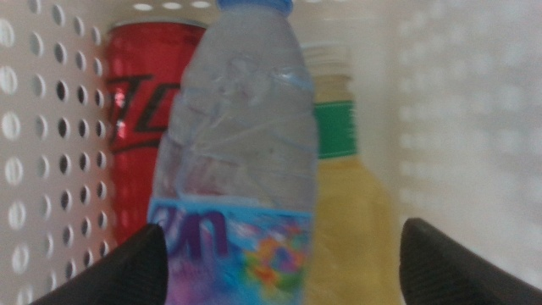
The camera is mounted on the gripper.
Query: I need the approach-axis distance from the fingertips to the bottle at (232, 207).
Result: ~4.5 cm.
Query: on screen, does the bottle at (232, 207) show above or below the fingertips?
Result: Above.
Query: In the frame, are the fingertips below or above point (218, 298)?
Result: Above.
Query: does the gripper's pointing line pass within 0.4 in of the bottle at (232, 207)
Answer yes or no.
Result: No.
